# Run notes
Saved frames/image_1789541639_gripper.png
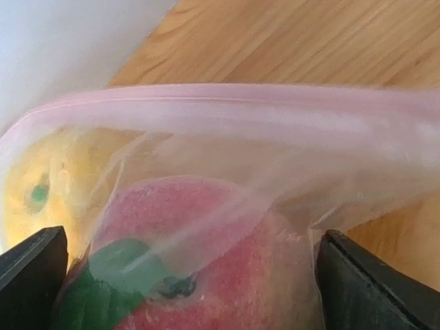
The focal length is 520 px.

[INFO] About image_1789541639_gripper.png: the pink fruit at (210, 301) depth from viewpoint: 11 centimeters.
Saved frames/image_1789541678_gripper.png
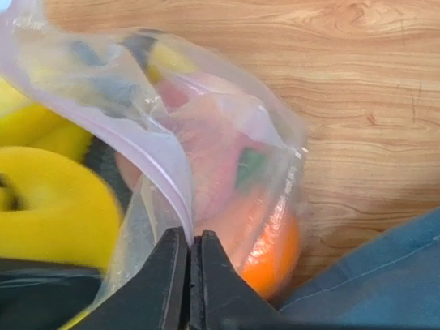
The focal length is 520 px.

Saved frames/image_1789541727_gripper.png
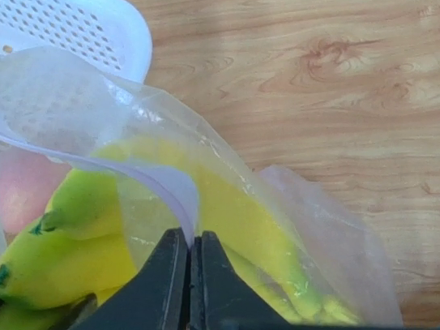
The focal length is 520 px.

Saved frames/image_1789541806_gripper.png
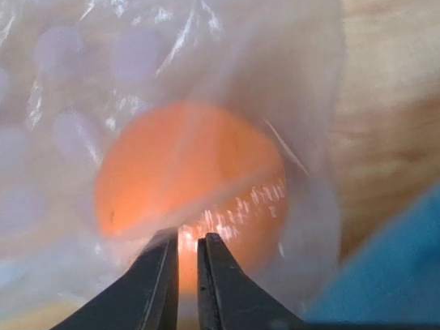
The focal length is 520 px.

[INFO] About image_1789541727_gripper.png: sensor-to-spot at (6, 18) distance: 45 centimeters.
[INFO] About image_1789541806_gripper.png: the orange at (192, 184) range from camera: 21 centimeters.
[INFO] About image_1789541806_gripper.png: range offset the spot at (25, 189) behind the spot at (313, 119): 4 centimeters.
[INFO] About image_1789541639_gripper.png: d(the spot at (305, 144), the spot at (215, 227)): 10 centimeters.
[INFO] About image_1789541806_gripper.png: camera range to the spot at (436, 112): 22 centimeters.
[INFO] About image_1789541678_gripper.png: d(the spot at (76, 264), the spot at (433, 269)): 19 centimeters.
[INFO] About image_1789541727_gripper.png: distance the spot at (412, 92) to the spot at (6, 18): 34 centimeters.
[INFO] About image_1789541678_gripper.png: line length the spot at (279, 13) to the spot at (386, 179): 14 centimeters.
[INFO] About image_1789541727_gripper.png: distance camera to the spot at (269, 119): 42 centimeters.
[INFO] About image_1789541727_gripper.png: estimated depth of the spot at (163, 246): 13 centimeters.
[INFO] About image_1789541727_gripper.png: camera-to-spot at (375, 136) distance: 40 centimeters.
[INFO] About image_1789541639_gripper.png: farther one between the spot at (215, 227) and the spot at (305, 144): The spot at (305, 144).
